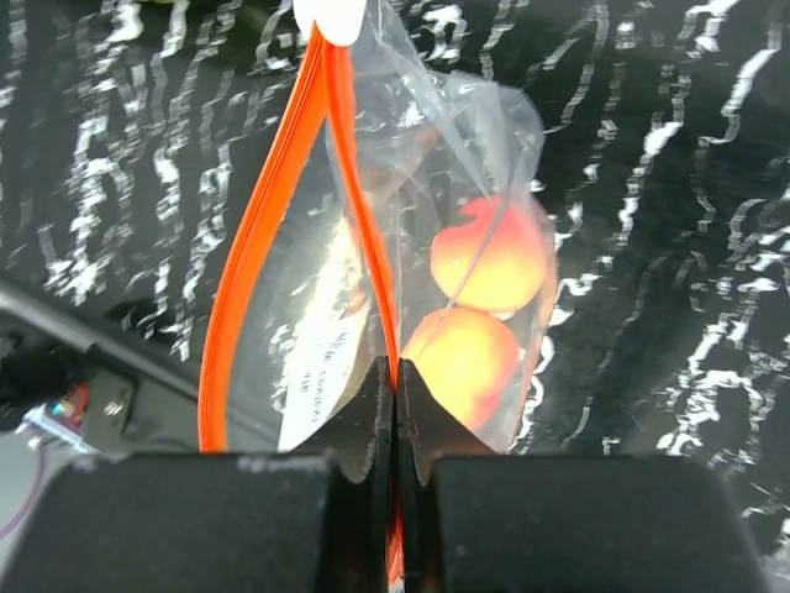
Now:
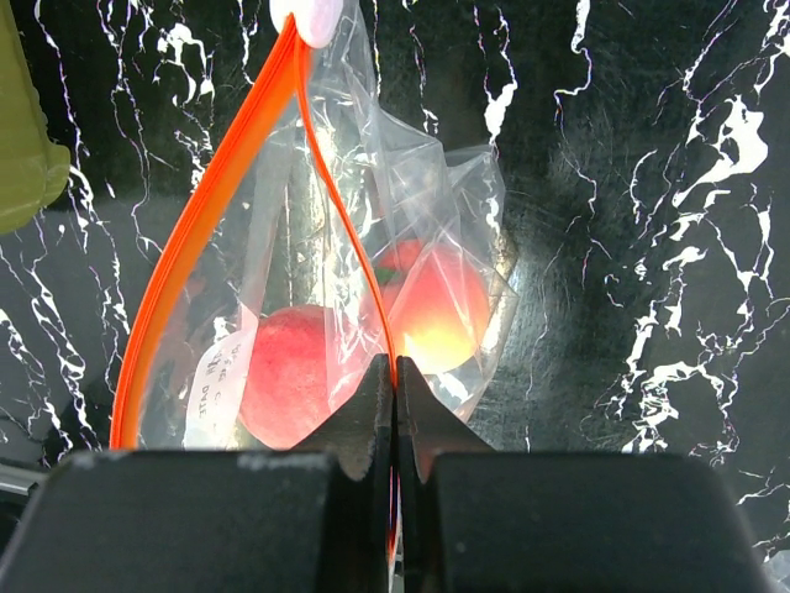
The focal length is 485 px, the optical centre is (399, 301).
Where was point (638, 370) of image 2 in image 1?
[698, 369]
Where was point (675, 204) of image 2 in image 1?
[762, 242]
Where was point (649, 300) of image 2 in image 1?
[720, 312]
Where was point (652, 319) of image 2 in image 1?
[719, 328]
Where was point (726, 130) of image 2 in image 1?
out of view
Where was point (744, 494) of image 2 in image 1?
[749, 507]
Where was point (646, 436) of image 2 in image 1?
[685, 431]
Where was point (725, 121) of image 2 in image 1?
out of view
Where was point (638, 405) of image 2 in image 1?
[686, 401]
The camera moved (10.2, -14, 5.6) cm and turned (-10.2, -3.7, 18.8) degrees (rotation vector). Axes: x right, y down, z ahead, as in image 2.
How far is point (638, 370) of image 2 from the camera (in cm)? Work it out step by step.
Match in image 1: (698, 369)
Lens distortion: small
With the camera's turn undone = (698, 369) rotated by (10.2, 3.7, -18.8) degrees = (738, 174)
Shift in y = 174 - 370 = -196 px
Pixels from centre = 174 - 301 = -127 px
Depth = (focal length * move down - pixels from centre * move ahead) / shift = (485 * (-14) - (-127) * 5.6) / (-196) = (-6790 - (-711.2)) / (-196) = -6078.8 / (-196) = 31.0 cm
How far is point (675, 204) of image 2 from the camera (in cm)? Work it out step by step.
Match in image 1: (762, 242)
Lens distortion: small
With the camera's turn undone = (762, 242) rotated by (10.2, 3.7, -18.8) degrees = (780, 12)
Shift in y = 12 - 204 = -192 px
Pixels from centre = 12 - 301 = -289 px
Depth = (focal length * move down - pixels from centre * move ahead) / shift = (485 * (-14) - (-289) * 5.6) / (-192) = (-6790 - (-1618.4)) / (-192) = -5171.6 / (-192) = 26.9 cm
